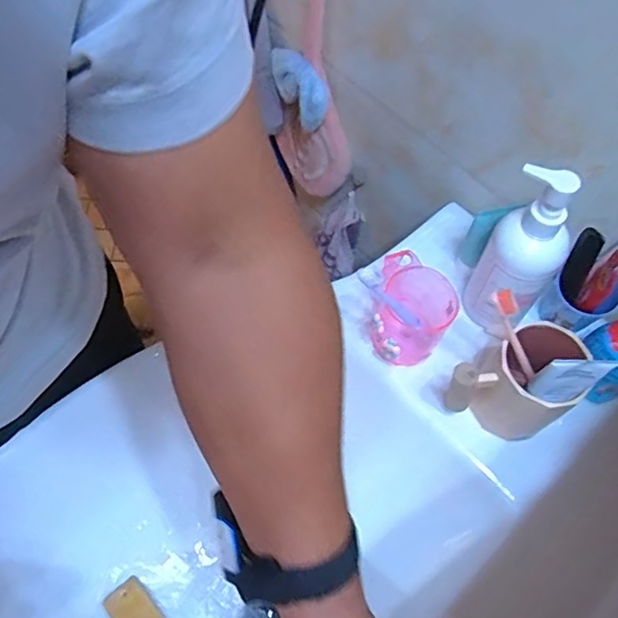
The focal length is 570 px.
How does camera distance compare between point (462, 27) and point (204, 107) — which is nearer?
point (204, 107)

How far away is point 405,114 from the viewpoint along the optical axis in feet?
2.26

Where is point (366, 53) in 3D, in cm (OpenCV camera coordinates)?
(6.9, -30.4, 67.4)

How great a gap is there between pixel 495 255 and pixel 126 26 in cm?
43.2

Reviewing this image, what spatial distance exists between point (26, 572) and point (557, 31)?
2.299ft

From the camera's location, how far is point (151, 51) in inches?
7.67

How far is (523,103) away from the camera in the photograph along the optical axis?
54.2 cm

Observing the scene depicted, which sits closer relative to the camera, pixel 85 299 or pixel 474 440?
pixel 85 299

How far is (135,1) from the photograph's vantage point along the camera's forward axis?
0.18 m

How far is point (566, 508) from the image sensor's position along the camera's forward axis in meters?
0.63

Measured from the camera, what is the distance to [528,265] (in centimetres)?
51.8

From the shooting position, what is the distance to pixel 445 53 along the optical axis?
0.59m

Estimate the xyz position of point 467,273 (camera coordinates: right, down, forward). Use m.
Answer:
(0.179, -0.040, 0.638)

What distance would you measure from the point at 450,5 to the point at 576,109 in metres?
0.16

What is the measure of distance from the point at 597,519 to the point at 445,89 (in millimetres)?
498

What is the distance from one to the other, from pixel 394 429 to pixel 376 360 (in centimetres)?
7.5

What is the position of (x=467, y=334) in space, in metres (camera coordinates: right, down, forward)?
(0.173, 0.028, 0.618)

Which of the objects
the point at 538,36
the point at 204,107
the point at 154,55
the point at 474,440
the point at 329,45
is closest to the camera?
the point at 154,55

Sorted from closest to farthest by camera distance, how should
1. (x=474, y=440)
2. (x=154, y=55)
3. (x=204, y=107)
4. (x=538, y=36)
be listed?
(x=154, y=55) → (x=204, y=107) → (x=538, y=36) → (x=474, y=440)

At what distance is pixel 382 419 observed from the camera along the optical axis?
0.60 meters

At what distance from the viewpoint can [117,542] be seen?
1.941ft

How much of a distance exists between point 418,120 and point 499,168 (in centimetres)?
12.4

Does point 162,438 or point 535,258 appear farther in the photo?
point 162,438
